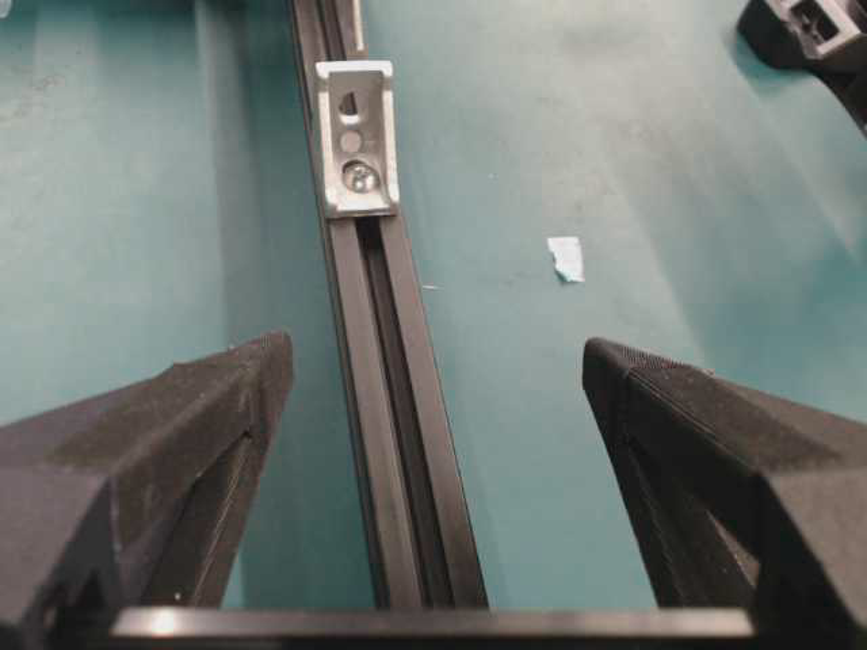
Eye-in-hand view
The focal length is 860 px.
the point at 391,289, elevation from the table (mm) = 35
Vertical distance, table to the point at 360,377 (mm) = 37
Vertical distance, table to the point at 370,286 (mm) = 34
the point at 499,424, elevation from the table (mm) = 0
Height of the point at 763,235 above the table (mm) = 0
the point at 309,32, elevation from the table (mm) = 36
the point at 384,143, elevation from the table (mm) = 49
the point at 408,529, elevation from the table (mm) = 37
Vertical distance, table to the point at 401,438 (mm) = 34
